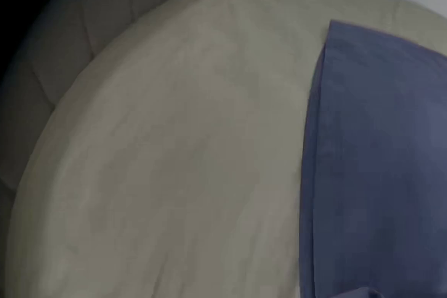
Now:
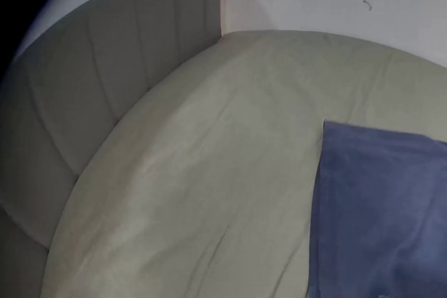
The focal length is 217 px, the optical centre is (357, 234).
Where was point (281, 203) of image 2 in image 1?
[246, 219]
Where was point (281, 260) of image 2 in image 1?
out of view
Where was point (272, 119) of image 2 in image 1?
[235, 63]
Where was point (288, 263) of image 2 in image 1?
out of view
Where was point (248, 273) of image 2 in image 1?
out of view
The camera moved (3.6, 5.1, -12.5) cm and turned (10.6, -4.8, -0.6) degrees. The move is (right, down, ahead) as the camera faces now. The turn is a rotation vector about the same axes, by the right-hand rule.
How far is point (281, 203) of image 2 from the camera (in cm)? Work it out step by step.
Same point in image 1: (246, 219)
Lens distortion: too large to triangulate
Depth by eye ≈ 25.1 cm
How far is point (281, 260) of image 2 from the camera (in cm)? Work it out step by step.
Same point in image 1: out of view, so can't triangulate
Depth by eye ≈ 22.2 cm
